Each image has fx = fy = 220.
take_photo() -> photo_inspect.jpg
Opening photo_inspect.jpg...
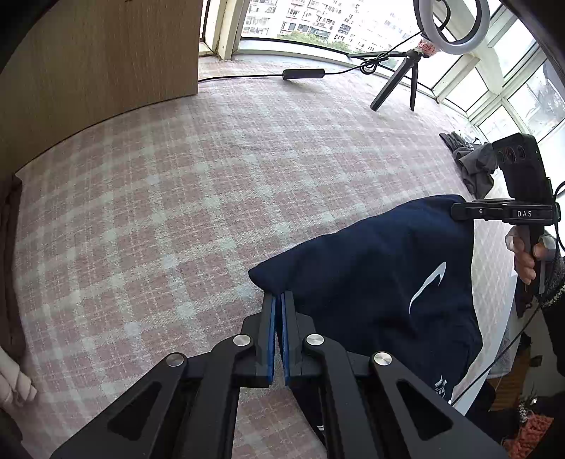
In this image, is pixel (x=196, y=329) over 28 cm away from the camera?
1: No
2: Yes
1
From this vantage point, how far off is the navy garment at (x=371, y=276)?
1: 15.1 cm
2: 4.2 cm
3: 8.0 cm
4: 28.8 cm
1
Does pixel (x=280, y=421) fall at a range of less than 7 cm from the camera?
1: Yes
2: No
2
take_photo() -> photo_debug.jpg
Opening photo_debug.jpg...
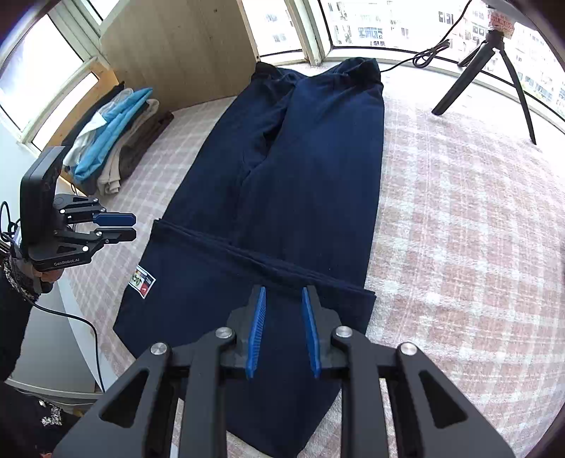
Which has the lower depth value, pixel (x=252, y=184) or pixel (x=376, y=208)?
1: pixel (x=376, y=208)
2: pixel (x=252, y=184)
1
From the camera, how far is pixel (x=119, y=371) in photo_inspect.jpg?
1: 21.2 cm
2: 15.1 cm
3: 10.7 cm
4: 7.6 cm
3
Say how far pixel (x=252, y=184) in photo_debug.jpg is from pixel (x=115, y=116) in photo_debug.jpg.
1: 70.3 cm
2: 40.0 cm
2
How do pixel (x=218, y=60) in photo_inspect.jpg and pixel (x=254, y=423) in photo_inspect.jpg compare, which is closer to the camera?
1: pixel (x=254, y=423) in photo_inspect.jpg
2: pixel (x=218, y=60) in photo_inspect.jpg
1
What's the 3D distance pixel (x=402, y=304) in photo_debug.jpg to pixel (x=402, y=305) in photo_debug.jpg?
0.1 cm.
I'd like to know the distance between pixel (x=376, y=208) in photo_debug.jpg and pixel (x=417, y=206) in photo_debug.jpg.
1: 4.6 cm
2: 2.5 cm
1
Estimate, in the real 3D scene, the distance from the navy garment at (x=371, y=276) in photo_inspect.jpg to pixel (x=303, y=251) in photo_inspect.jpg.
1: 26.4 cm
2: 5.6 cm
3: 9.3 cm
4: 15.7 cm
2
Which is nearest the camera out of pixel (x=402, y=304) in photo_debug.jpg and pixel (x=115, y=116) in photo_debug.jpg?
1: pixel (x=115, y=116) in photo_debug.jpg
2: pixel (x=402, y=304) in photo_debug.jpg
2
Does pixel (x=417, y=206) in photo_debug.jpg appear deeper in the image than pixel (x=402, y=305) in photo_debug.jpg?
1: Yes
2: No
1
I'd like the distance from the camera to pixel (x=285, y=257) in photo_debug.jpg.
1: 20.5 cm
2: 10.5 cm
1
